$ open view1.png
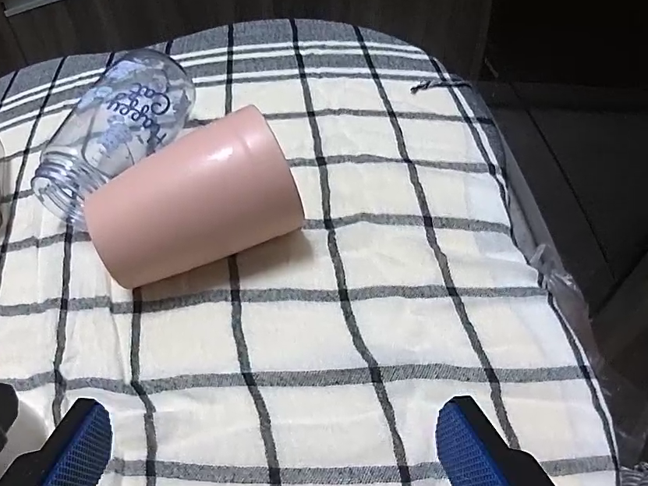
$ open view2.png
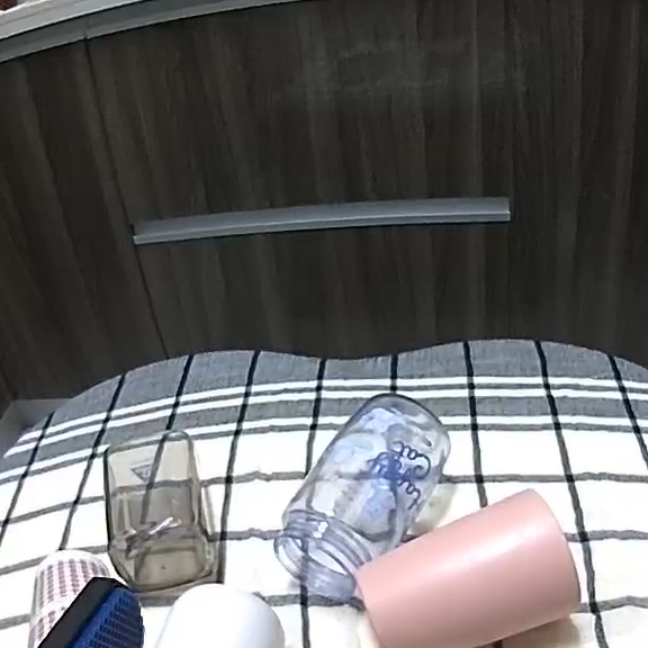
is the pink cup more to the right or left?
right
